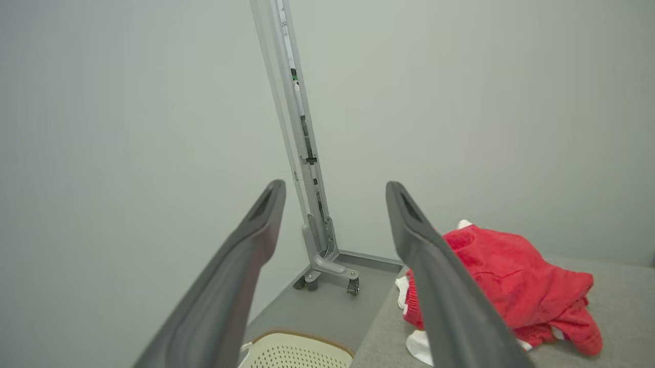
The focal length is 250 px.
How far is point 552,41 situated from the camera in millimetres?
545

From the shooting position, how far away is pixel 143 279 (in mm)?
553

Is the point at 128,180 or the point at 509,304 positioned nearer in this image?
the point at 509,304

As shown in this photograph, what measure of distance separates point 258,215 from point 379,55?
2.579 feet

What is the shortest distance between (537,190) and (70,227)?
42.15 inches

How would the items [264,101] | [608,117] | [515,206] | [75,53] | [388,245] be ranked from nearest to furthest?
[75,53]
[608,117]
[515,206]
[264,101]
[388,245]

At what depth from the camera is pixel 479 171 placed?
710mm

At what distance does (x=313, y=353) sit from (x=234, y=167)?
551mm

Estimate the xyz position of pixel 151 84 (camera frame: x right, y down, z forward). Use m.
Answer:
(-0.413, -0.209, 0.569)

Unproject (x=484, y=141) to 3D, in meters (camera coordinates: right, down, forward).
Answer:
(0.428, -0.087, 0.681)

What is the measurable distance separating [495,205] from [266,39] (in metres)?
0.88

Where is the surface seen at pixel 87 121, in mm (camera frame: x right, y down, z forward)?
(-482, -104, 478)

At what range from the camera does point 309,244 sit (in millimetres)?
990

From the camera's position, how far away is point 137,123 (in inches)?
21.54

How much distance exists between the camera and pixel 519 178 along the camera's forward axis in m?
0.66

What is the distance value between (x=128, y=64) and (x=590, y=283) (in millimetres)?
882

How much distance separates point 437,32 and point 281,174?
0.64 metres

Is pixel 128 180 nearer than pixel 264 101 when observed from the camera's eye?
Yes

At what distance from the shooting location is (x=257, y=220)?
82 millimetres

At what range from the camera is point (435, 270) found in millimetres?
67

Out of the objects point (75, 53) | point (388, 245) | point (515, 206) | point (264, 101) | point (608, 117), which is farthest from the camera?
point (388, 245)

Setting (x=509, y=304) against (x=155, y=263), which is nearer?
(x=509, y=304)

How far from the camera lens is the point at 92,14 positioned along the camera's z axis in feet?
1.56
